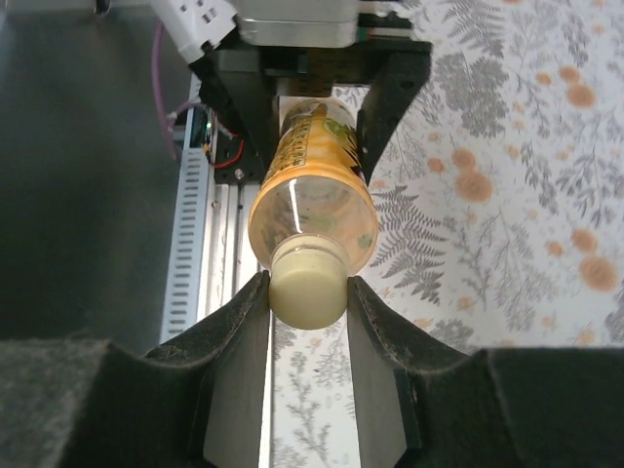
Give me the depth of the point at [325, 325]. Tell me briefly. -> Approximately 14.2cm.
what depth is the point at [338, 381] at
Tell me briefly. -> Maybe 41.5cm.
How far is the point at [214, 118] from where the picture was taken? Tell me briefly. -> 54.7cm, roughly.
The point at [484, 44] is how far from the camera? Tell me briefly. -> Its depth is about 58.0cm.
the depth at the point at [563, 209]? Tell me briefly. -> Looks like 47.6cm.
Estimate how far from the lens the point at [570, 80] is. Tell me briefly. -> It's about 54.8cm away.
